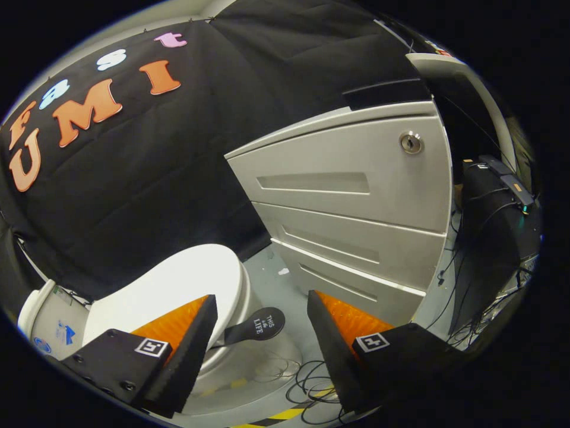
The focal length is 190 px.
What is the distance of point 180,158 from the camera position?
0.844m

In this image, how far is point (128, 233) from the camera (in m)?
0.800

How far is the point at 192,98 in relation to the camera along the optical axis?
739 millimetres

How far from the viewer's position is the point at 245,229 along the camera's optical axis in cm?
125.1

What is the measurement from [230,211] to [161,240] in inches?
18.67

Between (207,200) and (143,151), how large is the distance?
1.608 ft

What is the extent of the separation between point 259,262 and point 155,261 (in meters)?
0.694

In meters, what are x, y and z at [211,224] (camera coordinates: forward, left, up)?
(1.098, 0.445, -0.076)

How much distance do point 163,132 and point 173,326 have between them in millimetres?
1008

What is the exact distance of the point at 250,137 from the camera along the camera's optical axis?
1.033 meters

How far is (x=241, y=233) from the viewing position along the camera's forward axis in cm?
124.0

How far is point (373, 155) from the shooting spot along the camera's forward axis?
147mm

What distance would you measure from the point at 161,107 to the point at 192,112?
0.566ft

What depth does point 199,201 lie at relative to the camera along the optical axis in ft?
3.280

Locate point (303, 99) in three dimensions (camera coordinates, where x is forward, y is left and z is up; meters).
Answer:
(0.941, -0.134, 0.778)

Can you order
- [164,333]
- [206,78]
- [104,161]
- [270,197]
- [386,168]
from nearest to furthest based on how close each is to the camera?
1. [164,333]
2. [386,168]
3. [270,197]
4. [104,161]
5. [206,78]

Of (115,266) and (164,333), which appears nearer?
(164,333)

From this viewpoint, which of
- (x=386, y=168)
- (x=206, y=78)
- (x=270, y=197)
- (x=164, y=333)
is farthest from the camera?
(x=206, y=78)

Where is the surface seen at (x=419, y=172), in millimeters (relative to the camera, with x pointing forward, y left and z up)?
(120, -109, 38)

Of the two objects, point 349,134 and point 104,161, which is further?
point 104,161

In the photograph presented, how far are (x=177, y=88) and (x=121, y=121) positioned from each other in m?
0.353

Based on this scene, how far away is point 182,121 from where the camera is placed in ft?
2.520

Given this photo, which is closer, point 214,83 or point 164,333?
point 164,333
